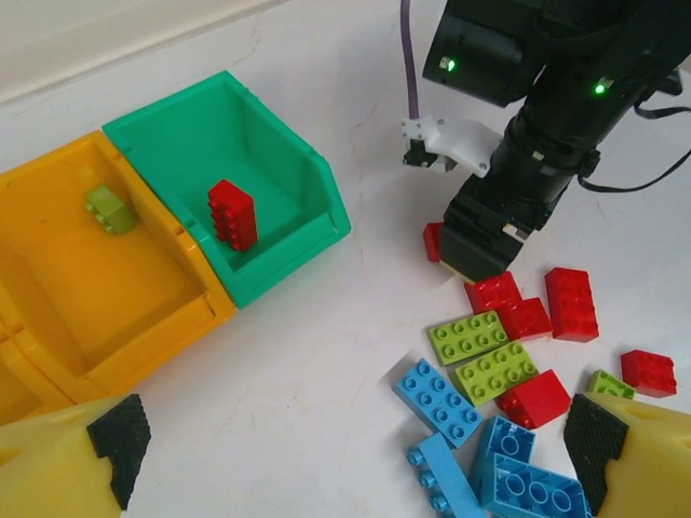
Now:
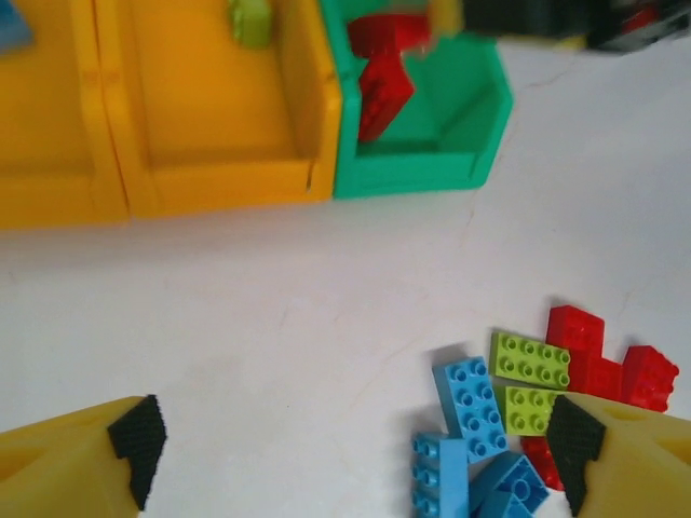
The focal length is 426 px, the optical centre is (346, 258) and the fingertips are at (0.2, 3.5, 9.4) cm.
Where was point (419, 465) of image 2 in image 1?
[420, 474]
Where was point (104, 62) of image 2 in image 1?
[7, 322]
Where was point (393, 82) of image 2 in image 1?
[232, 201]
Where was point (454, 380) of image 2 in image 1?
[408, 390]
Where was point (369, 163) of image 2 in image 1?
[248, 269]
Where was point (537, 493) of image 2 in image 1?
[525, 439]
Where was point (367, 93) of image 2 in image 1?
[221, 218]
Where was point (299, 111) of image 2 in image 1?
[180, 259]
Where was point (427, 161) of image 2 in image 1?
[293, 240]
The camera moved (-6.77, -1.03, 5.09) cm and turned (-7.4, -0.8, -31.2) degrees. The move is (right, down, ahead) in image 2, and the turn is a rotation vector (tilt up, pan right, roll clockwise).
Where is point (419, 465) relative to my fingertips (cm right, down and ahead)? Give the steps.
Match in image 1: (420, 474)
Lens distortion: small
Without the rotation = (420, 474) rotated by (7.4, 0.8, 31.2) degrees = (320, 419)
Shift in x = 320 − 419 = -99 px
Pixels from centre = 320 − 346 = -26 px
Depth = (focal length × move right − pixels from centre × move ahead) ÷ shift = (426 × (-6.77) − (-26) × 5.09) ÷ (-99) = (-2884.02 − (-132.34)) ÷ (-99) = -2751.68 ÷ (-99) = 27.8 cm
Right of the camera ≈ 4.8 cm
Down from the camera ≈ 13.7 cm
Offset = (right, down, depth) − fingertips = (4.8, 13.7, 27.8) − (0.2, 3.5, 9.4) = (4.6, 10.2, 18.4) cm
Would the fingertips close on that exact spot? no
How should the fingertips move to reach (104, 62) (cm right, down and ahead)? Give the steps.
Match in image 1: (7, 322)
Lens distortion: small
Without the rotation = (7, 322) rotated by (7.4, 0.8, 31.2) degrees = (41, 85)
Shift in x = 41 − 104 = -63 px
Pixels from centre = 41 − 346 = -305 px
Depth = (focal length × move right − pixels from centre × move ahead) ÷ shift = (426 × (-6.77) − (-305) × 5.09) ÷ (-63) = (-2884.02 − (-1552.45)) ÷ (-63) = -1331.57 ÷ (-63) = 21.1 cm
Right of the camera ≈ -12.1 cm
Down from the camera ≈ -9.9 cm
Offset = (right, down, depth) − fingertips = (-12.1, -9.9, 21.1) − (0.2, 3.5, 9.4) = (-12.3, -13.4, 11.7) cm
Would the fingertips close on that exact spot? no
